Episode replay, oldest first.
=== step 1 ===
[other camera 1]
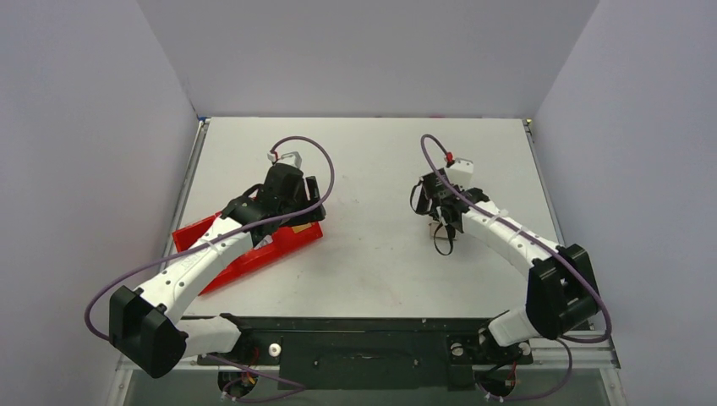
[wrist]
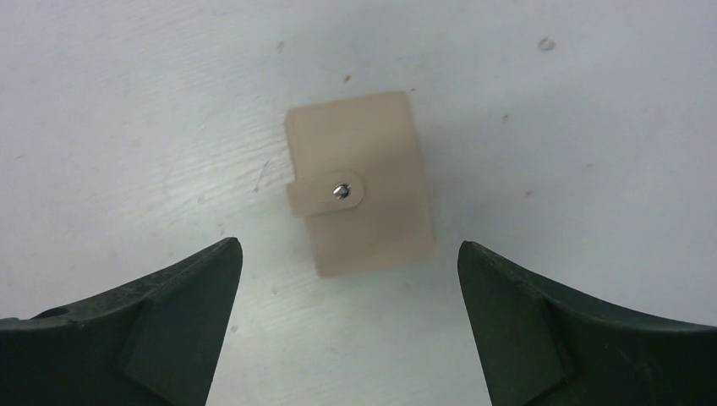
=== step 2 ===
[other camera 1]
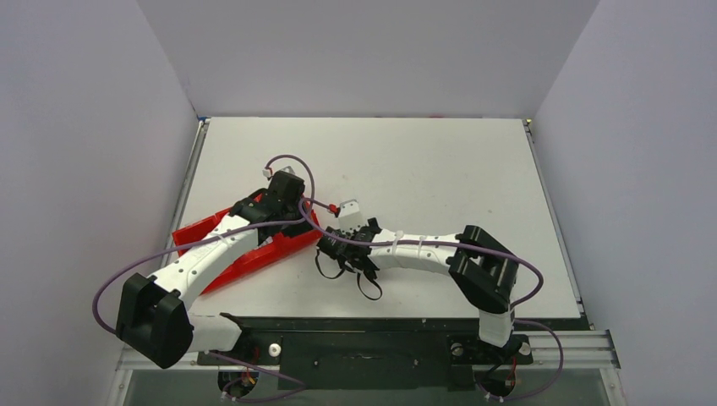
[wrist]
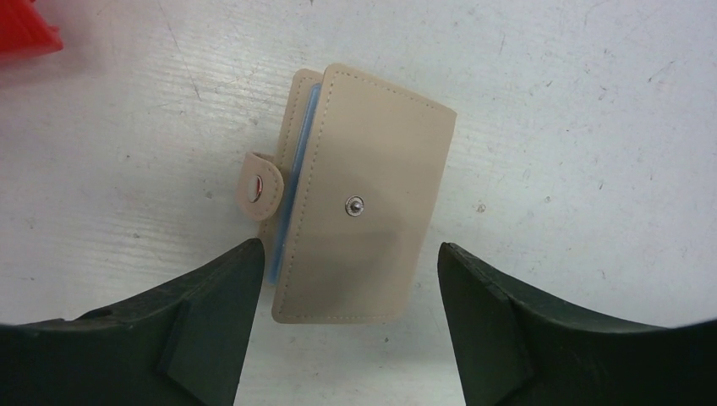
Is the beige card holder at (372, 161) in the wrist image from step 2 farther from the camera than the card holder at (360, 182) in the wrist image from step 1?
No.

